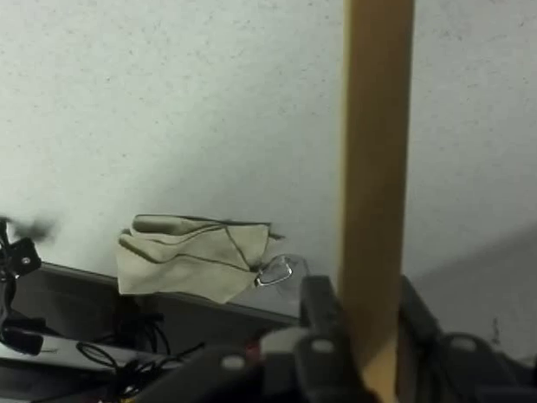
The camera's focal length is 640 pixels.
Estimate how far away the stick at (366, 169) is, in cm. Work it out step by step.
Actual size ≈ 1.4 cm
Endpoints: (340, 168), (406, 172)
Size in pixels = √((406 − 340)² + (172 − 168)²) = 66 px
Depth = focal length × actual size / size in pixels = 640 × 1.4 / 66 = 13.6 cm
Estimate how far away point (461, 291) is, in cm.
66.7
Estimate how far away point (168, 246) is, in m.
0.627
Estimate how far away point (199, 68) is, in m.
0.402
